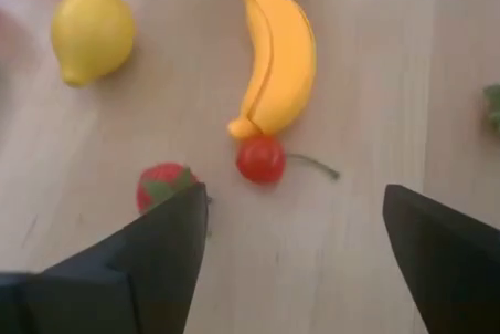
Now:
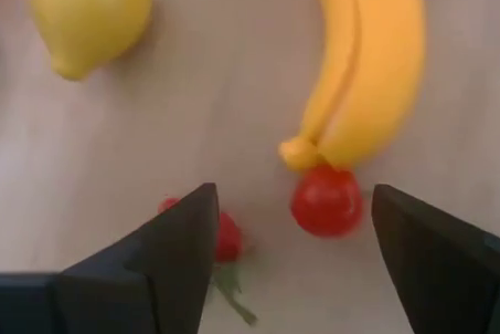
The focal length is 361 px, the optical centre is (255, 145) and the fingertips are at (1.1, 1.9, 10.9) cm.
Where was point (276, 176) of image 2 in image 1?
[225, 147]
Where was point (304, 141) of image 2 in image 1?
[243, 118]
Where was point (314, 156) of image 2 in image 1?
[250, 127]
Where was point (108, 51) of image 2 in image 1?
[104, 68]
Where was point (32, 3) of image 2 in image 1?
[54, 32]
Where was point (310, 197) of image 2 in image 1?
[250, 155]
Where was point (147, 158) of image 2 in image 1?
[130, 144]
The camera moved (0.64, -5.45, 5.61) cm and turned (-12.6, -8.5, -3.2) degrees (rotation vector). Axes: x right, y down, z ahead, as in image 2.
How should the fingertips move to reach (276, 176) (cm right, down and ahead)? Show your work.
Same point in image 1: (225, 147)
Lens distortion: small
Corrected for the turn = (225, 147) rotated by (12.6, 8.5, 3.2) degrees = (281, 66)
Disparity in y = 66 - 176 = -110 px
Pixels from centre = 66 - 145 = -79 px
Depth = (focal length * move down - pixels from centre * move ahead) / disparity = (361 * (-5.45) - (-79) * 5.61) / (-110) = (-1967.45 - (-443.19)) / (-110) = -1524.26 / (-110) = 13.9 cm
Right of the camera = (x - centre x) * depth / focal length = (276 - 255) * 13.9 / 361 = 0.8 cm
Down from the camera = (y - centre y) * depth / focal length = (176 - 145) * 13.9 / 361 = 1.2 cm
Offset = (right, down, depth) - fingertips = (0.8, 1.2, 13.9) - (1.1, 1.9, 10.9) = (-0.3, -0.7, 3.0) cm
Between the fingers? no
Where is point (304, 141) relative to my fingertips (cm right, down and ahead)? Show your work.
Same point in image 1: (243, 118)
Lens distortion: small
Corrected for the turn = (243, 118) rotated by (12.6, 8.5, 3.2) degrees = (301, 36)
Disparity in y = 36 - 141 = -105 px
Pixels from centre = 36 - 145 = -109 px
Depth = (focal length * move down - pixels from centre * move ahead) / disparity = (361 * (-5.45) - (-109) * 5.61) / (-105) = (-1967.45 - (-611.49)) / (-105) = -1355.96 / (-105) = 12.9 cm
Right of the camera = (x - centre x) * depth / focal length = (304 - 255) * 12.9 / 361 = 1.8 cm
Down from the camera = (y - centre y) * depth / focal length = (141 - 145) * 12.9 / 361 = -0.1 cm
Offset = (right, down, depth) - fingertips = (1.8, -0.1, 12.9) - (1.1, 1.9, 10.9) = (0.7, -2.0, 2.0) cm
Between the fingers? no
